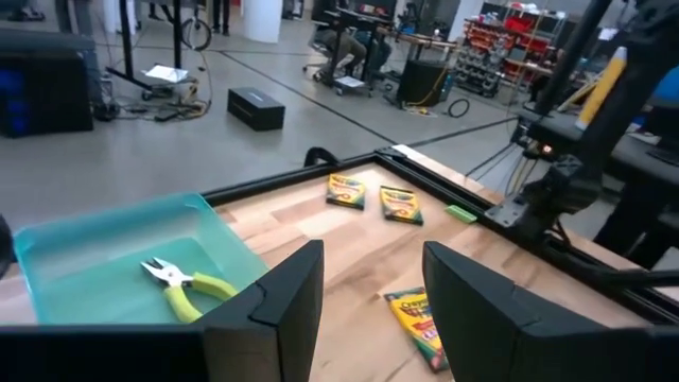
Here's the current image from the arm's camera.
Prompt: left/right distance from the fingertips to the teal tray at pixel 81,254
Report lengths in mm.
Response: left 314 millimetres

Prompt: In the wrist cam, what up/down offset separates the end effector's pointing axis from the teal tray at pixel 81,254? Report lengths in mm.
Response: down 144 millimetres

